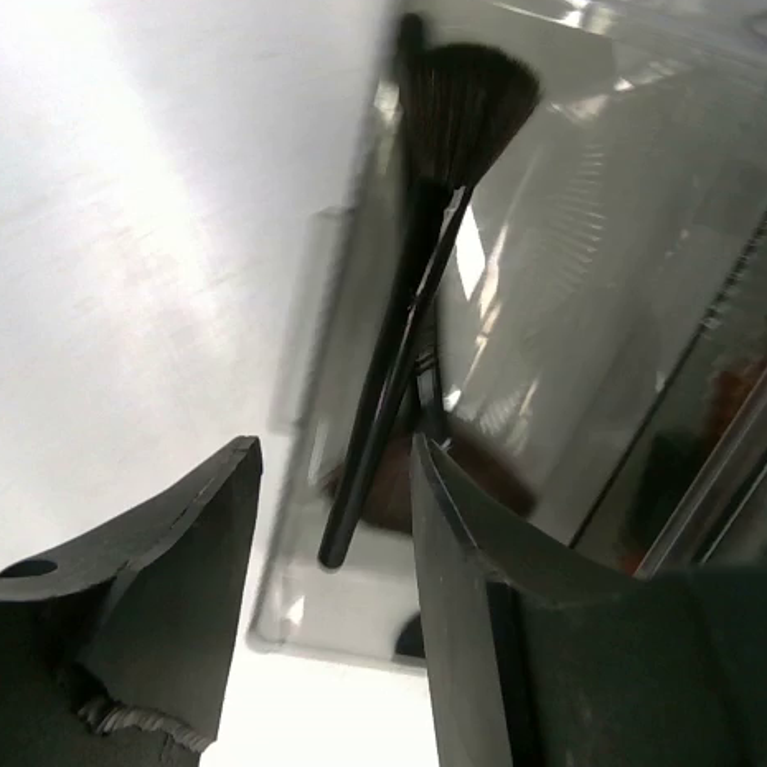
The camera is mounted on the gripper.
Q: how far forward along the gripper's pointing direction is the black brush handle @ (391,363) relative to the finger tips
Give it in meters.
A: 0.072 m
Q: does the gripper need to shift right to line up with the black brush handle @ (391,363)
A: yes
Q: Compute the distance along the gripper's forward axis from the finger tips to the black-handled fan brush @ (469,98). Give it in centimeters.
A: 13.5 cm
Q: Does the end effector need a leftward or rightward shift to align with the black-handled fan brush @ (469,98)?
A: right
